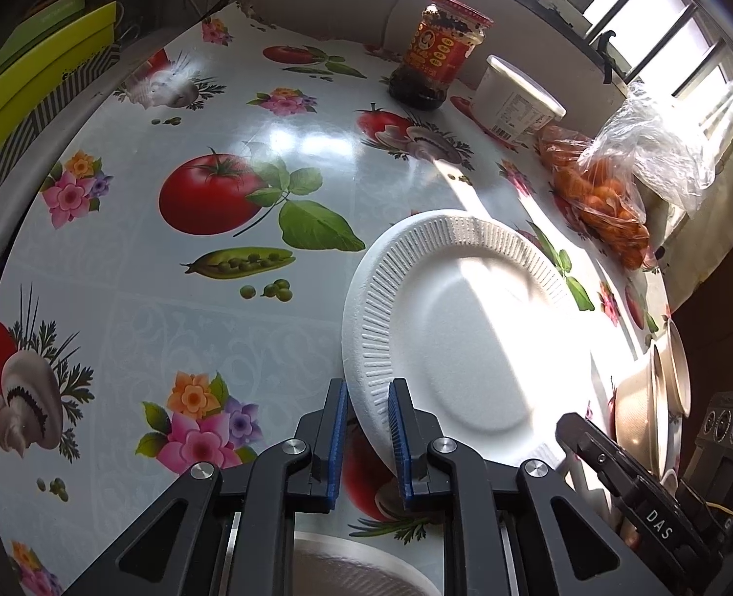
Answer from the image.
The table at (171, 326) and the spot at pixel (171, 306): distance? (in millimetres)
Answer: 10 millimeters
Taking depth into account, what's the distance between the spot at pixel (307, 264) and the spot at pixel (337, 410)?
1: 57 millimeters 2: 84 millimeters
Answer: 2
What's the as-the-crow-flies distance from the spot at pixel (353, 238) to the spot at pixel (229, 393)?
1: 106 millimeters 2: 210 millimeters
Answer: 1
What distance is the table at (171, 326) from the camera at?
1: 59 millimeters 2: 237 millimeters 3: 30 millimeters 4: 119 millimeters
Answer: 4
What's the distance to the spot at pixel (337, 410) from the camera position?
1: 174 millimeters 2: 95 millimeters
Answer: 2
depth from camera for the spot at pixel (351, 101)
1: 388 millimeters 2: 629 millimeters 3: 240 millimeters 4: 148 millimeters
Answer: 3
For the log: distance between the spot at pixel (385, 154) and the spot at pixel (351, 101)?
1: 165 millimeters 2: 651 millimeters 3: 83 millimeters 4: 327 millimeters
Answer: 3
